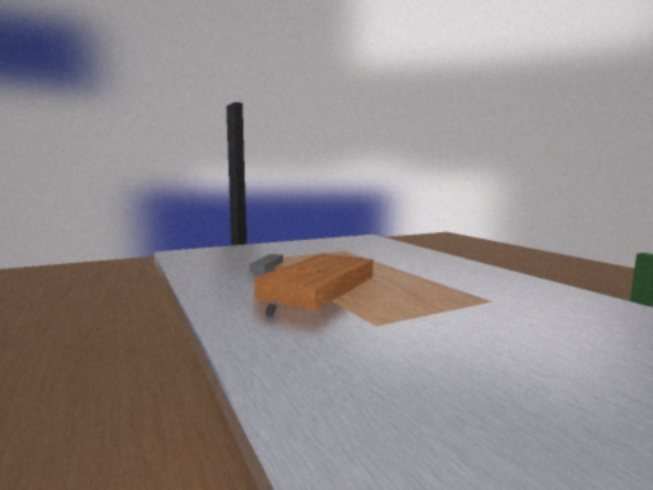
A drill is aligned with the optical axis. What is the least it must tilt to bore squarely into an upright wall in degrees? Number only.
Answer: 11
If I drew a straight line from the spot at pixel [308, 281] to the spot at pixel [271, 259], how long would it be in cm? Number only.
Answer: 23.7
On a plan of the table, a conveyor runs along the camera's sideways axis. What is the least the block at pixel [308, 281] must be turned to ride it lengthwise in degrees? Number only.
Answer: 61
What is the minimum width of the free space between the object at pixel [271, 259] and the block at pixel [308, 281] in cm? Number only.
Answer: 8.2
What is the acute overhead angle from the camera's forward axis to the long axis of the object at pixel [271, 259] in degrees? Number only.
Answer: 15
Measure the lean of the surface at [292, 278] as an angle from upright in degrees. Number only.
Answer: 88
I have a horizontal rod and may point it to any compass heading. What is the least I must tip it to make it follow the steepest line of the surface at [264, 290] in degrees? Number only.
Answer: 90
